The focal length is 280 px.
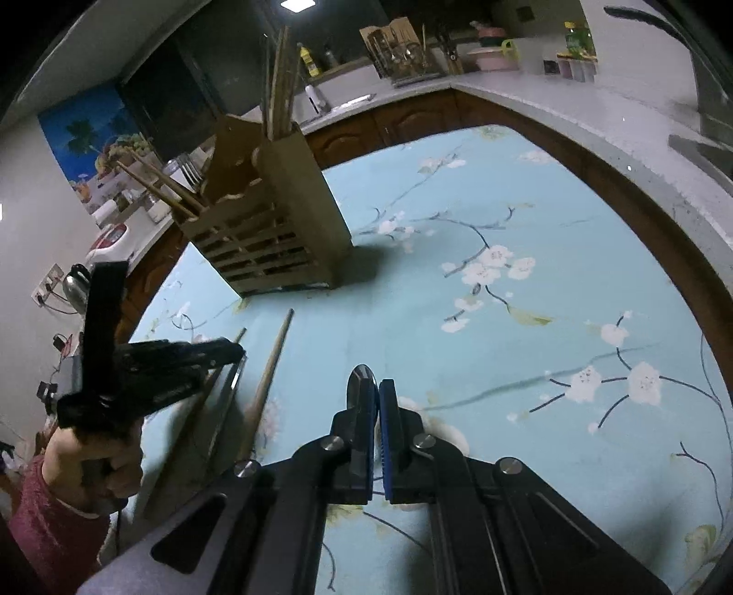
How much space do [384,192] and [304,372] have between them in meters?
0.26

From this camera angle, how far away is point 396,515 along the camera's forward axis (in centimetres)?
11.6

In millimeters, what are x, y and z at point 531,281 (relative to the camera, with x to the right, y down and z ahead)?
(112, -23, 176)

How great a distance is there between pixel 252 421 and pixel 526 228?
0.27 meters

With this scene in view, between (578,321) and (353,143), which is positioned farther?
(353,143)

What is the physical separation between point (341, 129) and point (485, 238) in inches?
44.39

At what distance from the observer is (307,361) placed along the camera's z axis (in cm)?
20.8

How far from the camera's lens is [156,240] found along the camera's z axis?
103.3 centimetres

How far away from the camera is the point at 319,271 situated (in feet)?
0.81

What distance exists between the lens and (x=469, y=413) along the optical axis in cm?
13.9

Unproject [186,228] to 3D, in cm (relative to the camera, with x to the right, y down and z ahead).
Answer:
(-19.4, -8.9, 23.8)

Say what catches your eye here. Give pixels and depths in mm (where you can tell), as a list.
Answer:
- blue flowered cloth (527, 275): 181 mm
- metal spoon (361, 371): 136 mm
- grey kitchen counter (596, 115)
- dish rack (403, 51)
- kettle (76, 279)

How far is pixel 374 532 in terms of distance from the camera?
4.48 inches

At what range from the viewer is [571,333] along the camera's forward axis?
140mm

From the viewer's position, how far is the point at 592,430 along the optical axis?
102mm

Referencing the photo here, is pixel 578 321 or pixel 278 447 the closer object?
pixel 578 321

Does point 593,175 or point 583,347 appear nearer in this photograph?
point 583,347

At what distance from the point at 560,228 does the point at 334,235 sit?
207mm
